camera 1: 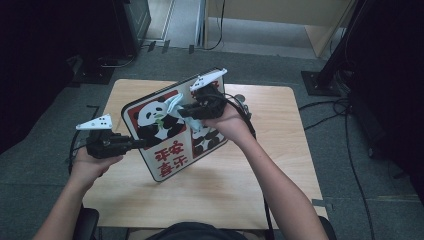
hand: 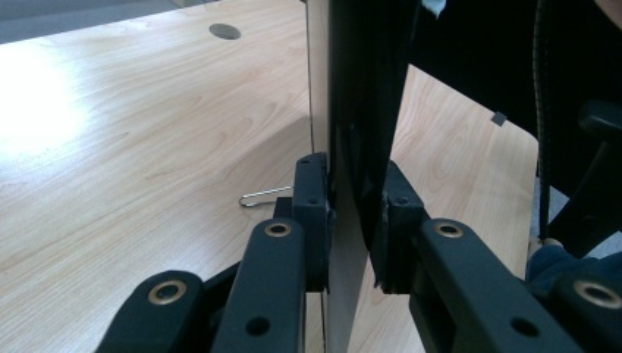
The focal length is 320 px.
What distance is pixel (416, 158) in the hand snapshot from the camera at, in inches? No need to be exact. Approx. 17 inches.
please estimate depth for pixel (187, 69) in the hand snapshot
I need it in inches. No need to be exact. Approx. 16 inches.
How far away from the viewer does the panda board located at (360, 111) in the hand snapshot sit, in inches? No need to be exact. Approx. 3 inches.
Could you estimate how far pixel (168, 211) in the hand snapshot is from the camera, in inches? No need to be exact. Approx. 11 inches.
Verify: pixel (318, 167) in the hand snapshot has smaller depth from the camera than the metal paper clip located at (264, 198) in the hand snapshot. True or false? True.
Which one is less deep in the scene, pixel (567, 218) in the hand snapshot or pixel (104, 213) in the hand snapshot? Pixel (104, 213) in the hand snapshot.
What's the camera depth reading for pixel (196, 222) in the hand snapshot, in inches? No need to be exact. Approx. 11 inches.
